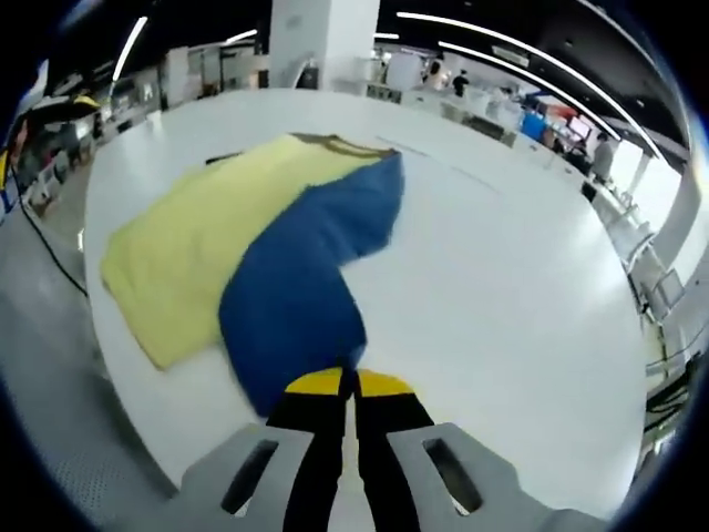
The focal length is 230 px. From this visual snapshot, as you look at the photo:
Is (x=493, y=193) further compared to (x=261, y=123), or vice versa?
(x=261, y=123)

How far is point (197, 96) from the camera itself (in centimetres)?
460.9

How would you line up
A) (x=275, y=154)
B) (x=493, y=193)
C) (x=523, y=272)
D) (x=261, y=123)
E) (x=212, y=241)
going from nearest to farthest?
(x=212, y=241) → (x=523, y=272) → (x=275, y=154) → (x=493, y=193) → (x=261, y=123)

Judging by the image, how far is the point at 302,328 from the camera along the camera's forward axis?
145mm

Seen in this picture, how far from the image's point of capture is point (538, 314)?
0.185 meters

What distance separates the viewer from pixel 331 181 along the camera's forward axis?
29.2 cm

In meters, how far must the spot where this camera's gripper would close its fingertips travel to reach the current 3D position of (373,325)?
0.043

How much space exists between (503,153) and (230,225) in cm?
83.2

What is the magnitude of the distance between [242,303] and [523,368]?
0.758 feet

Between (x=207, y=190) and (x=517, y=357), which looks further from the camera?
(x=207, y=190)

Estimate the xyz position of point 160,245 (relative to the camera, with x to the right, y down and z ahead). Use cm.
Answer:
(-20.5, -2.3, 19.1)

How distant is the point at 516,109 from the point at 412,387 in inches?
98.17

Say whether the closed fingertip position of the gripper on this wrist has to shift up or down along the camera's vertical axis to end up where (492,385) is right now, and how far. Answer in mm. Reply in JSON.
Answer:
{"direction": "down", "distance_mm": 34}

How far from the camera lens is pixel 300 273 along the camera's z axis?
168 millimetres

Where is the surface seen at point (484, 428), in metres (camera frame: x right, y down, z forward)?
(0.094, 0.113, 0.116)

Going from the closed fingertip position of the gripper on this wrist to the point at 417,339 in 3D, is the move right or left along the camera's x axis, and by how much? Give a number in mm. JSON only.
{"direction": "right", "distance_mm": 38}

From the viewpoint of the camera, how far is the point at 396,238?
0.235 meters

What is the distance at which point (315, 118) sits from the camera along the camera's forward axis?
1.835 feet

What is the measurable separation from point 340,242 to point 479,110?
92.29 inches

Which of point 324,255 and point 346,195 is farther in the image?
point 346,195

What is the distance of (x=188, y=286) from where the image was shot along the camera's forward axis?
16.6 cm

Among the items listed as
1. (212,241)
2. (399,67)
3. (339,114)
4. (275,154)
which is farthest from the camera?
(399,67)

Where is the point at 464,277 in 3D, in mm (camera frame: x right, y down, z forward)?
(110, 10, 209)

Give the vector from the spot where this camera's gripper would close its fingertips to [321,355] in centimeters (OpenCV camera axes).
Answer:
(-2.9, -0.2, 0.8)

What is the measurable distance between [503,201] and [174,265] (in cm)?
48.2

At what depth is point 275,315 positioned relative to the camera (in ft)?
0.486

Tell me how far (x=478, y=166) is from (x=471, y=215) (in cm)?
24.7
